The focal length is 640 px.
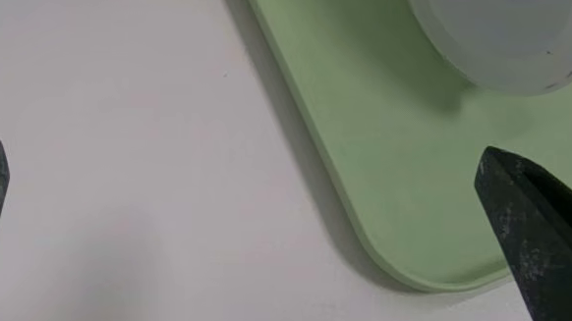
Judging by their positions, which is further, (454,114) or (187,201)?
(454,114)

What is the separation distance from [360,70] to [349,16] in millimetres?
29

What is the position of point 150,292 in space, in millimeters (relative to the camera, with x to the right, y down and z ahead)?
(-51, 49, 231)

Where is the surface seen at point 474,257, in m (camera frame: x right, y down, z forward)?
(0.074, 0.039, 0.265)

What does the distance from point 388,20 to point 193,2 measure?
3.57 inches

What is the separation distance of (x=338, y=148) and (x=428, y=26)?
7.4 cm

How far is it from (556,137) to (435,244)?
8.1 centimetres

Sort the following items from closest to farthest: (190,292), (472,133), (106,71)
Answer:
(190,292) → (106,71) → (472,133)

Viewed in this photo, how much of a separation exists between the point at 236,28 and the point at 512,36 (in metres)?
0.11

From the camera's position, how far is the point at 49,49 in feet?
0.86

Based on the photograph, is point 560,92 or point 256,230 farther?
point 560,92

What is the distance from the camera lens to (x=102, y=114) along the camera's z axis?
0.838ft

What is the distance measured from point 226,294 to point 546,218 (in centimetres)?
15.2

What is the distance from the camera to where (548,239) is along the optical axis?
105 mm

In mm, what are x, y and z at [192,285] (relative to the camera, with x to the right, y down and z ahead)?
(-36, 47, 236)

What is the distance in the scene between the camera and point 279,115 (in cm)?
27.4

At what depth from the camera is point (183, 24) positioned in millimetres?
282

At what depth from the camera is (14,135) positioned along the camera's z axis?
0.795 feet

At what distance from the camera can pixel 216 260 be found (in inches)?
9.52

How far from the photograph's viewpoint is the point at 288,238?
0.25 meters

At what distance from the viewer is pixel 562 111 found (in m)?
0.30

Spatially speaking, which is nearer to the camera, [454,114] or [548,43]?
[548,43]

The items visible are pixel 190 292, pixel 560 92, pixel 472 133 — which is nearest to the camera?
pixel 190 292
